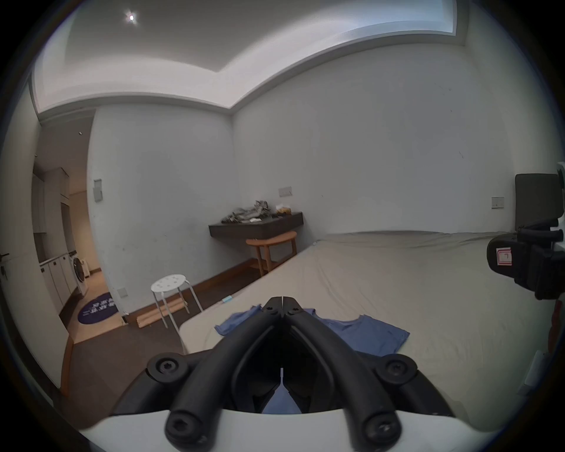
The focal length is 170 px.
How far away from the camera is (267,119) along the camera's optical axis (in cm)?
176.4

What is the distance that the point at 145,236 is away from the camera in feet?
4.25

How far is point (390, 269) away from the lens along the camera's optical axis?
28.44 inches

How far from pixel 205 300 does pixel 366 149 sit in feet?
7.08

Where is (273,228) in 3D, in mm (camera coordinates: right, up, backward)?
(-77, -17, -1419)

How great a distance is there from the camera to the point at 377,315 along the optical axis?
45.8 centimetres

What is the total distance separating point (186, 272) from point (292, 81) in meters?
2.48

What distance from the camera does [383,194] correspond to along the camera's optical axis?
4.119 ft

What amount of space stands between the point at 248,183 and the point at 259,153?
442 mm

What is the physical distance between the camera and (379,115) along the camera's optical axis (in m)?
1.08

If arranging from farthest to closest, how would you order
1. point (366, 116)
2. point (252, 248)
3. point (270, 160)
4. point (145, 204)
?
point (252, 248), point (270, 160), point (145, 204), point (366, 116)

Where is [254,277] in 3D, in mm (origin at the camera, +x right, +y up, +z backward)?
(-353, -640, -2038)

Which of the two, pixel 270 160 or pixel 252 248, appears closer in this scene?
pixel 270 160

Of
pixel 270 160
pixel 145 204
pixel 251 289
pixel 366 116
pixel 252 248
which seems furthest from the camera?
pixel 252 248

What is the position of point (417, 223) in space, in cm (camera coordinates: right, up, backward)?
(113.5, 2.8, -111.3)

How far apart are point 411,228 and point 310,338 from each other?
1.53 meters

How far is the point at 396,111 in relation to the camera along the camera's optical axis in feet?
3.22

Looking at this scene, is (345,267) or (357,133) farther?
(357,133)

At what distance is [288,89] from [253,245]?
5.796 ft

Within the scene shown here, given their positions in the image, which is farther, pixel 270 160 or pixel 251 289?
pixel 270 160

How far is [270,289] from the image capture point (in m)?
0.78

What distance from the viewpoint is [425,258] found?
0.72 meters

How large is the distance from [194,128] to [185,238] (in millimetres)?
1378
